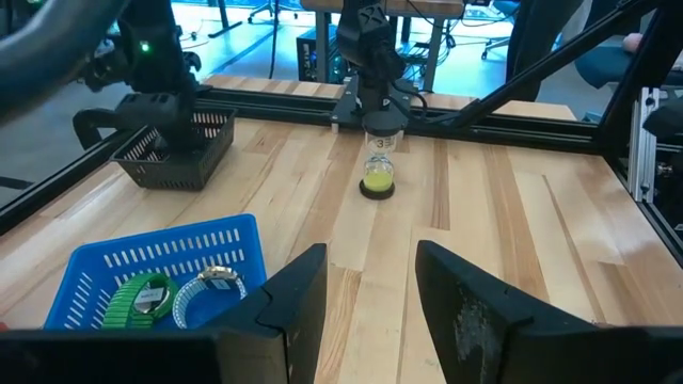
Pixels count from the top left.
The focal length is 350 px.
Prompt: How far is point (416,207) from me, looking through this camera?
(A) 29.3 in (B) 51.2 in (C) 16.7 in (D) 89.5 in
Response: (C)

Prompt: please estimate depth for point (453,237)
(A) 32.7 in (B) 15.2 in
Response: (B)

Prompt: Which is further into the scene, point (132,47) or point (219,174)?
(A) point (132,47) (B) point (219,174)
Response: (B)

